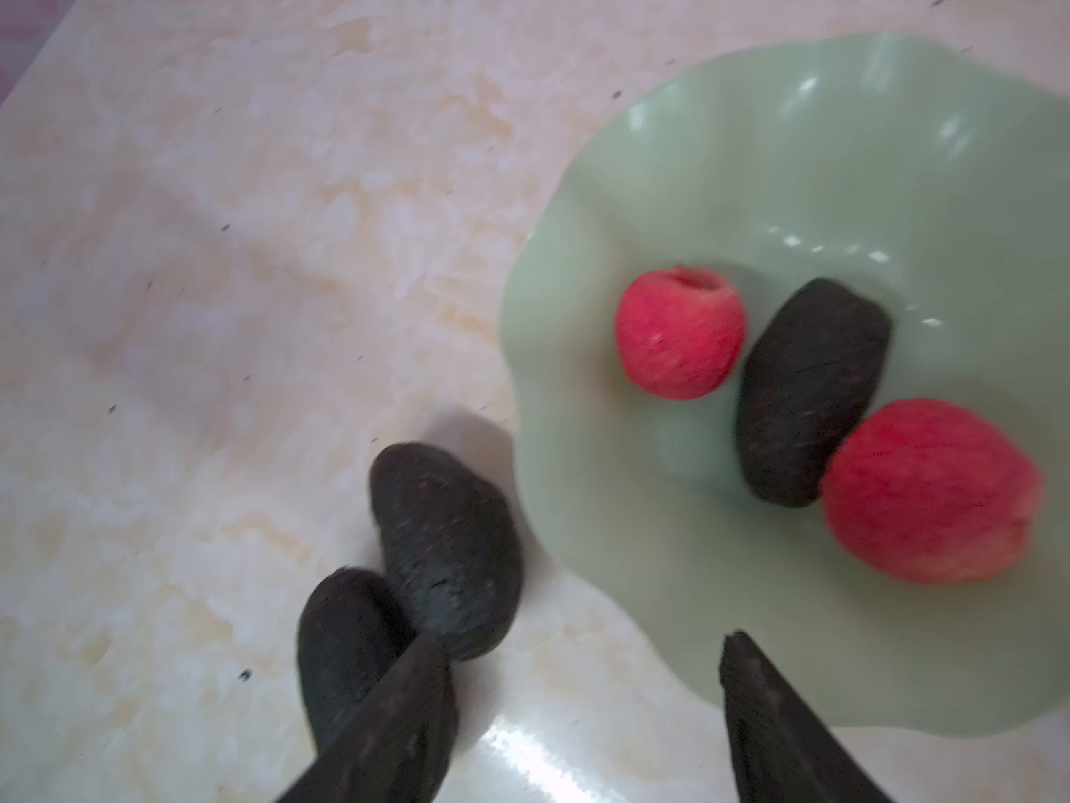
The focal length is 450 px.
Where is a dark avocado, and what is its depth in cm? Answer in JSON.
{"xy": [816, 361], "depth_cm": 16.5}
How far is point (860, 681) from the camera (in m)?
0.132
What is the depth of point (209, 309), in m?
0.275
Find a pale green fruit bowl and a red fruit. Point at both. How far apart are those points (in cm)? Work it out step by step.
Pale green fruit bowl: at (860, 160), depth ≈ 18.6 cm
Red fruit: at (931, 489), depth ≈ 13.8 cm
Gap across the image ≈ 11.9 cm
Depth gap = 18.6 - 13.8 = 4.8 cm
Total distance = √(gap across the image² + depth gap²) = √(11.9² + 4.8²) = 12.8 cm
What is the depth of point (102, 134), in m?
0.322
